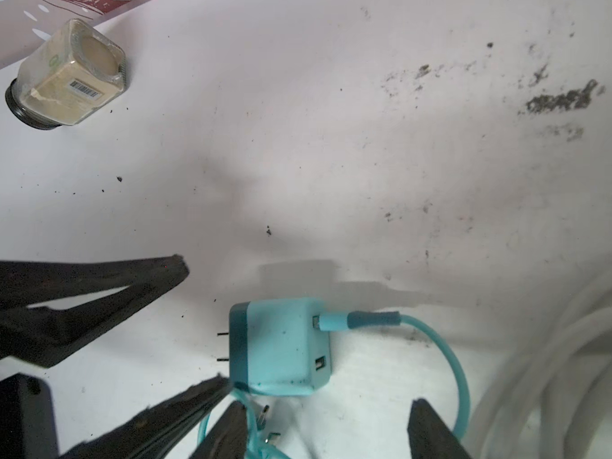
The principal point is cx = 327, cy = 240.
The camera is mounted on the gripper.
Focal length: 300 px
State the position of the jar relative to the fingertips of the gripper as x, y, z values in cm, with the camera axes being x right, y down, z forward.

-20.6, -17.5, 14.8

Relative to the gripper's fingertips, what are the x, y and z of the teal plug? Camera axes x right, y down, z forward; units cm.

-2.3, -0.7, 4.7

